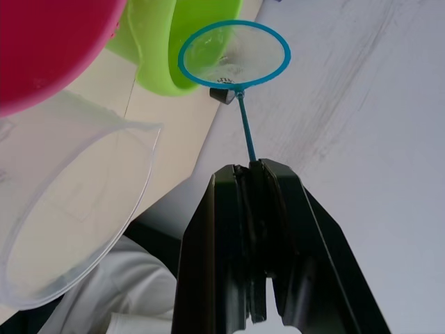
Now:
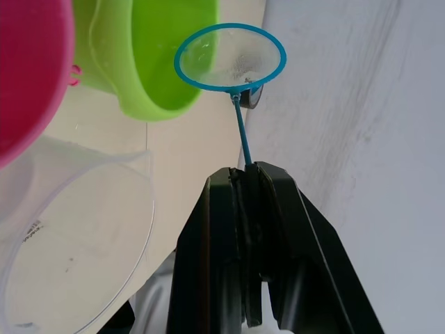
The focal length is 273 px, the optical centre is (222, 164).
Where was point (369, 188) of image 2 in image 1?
hidden
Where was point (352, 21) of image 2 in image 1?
[333, 46]
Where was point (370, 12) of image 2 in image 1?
[349, 43]
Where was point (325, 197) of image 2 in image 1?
hidden
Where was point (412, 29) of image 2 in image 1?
[379, 69]
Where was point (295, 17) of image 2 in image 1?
[284, 27]
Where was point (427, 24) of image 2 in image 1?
[391, 68]
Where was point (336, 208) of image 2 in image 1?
hidden
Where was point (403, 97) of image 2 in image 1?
[360, 127]
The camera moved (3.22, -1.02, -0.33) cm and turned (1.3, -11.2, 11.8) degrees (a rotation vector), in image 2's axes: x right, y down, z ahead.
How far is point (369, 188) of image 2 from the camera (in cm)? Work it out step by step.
Match in image 1: hidden, so can't triangulate
Estimated depth ≈ 61.1 cm
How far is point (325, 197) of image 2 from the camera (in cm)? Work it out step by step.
Match in image 1: hidden, so can't triangulate
Estimated depth ≈ 65.8 cm
